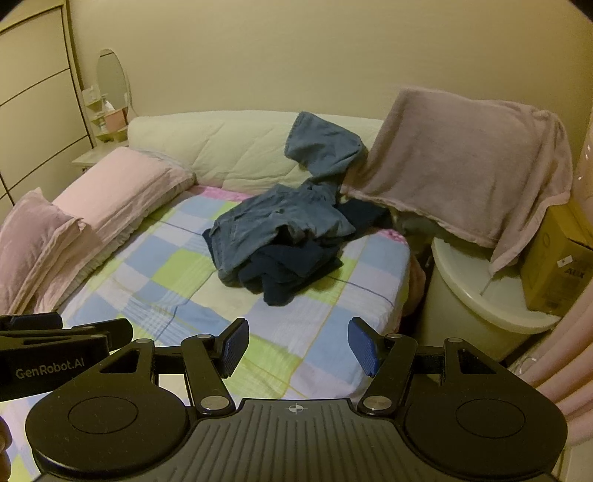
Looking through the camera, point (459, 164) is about 550 millimeters away.
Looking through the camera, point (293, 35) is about 699 millimeters away.
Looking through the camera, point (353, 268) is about 669 millimeters away.
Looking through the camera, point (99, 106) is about 1237 millimeters away.
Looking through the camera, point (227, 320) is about 607 millimeters away.
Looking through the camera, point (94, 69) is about 1119 millimeters away.
